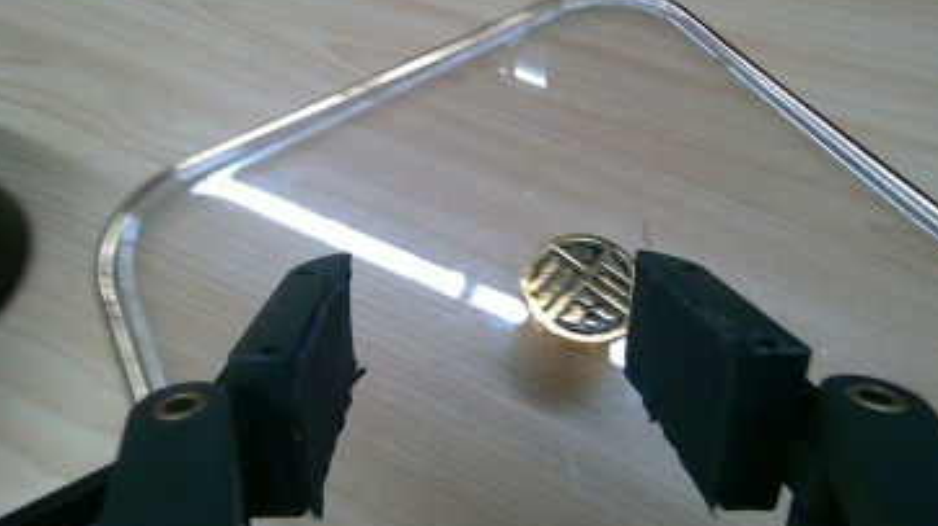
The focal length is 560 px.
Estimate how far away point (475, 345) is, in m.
0.17
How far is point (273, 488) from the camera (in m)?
0.07
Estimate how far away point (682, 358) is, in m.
0.08
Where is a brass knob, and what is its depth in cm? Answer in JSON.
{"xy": [576, 283], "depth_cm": 15.6}
